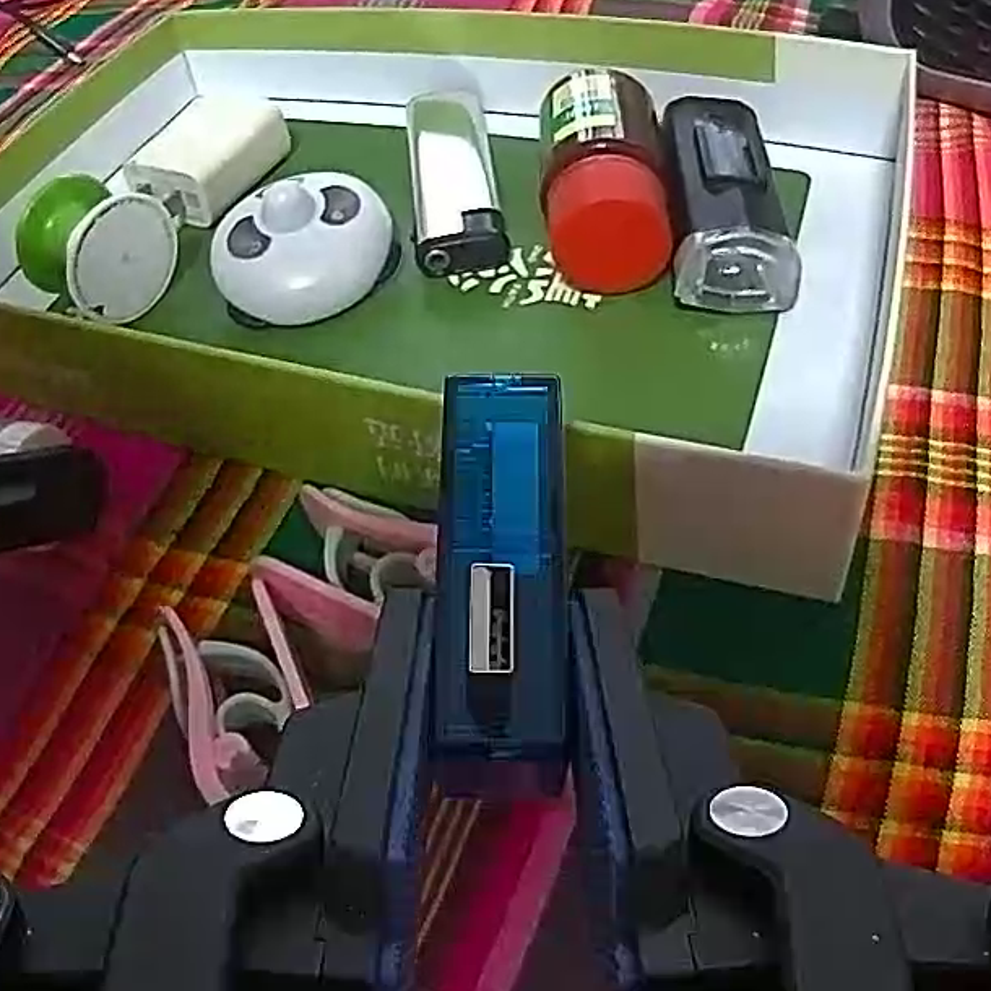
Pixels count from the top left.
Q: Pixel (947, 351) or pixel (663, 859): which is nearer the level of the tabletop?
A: It's pixel (947, 351).
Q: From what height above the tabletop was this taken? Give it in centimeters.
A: The camera is at 15.1 cm.
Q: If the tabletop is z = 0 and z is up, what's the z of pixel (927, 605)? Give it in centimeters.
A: It's 0.0 cm up.
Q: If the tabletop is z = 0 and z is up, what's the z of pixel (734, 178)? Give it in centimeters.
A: It's 2.5 cm up.
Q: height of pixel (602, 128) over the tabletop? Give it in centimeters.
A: Its height is 3.4 cm.
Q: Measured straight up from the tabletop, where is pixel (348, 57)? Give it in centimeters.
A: Its height is 2.0 cm.
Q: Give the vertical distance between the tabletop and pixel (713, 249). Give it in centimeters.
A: It's 2.0 cm up.
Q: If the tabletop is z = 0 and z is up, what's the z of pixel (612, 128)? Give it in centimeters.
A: Its height is 3.3 cm.
